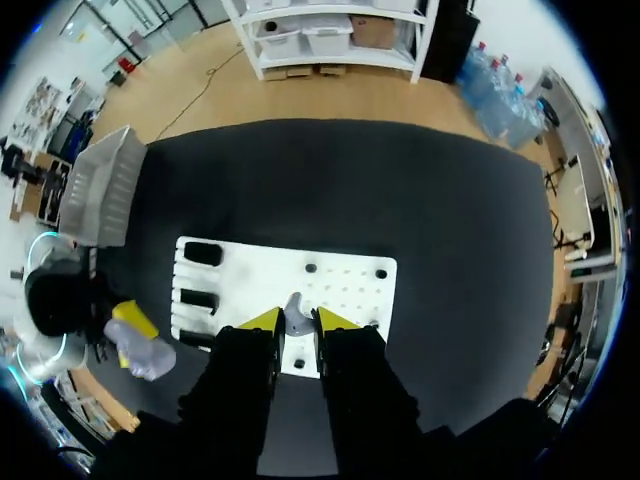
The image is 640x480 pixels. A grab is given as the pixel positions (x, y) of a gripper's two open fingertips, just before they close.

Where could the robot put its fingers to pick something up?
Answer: [[205, 272], [211, 235]]

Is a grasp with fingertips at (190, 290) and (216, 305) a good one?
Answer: No

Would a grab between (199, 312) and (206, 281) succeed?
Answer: Yes

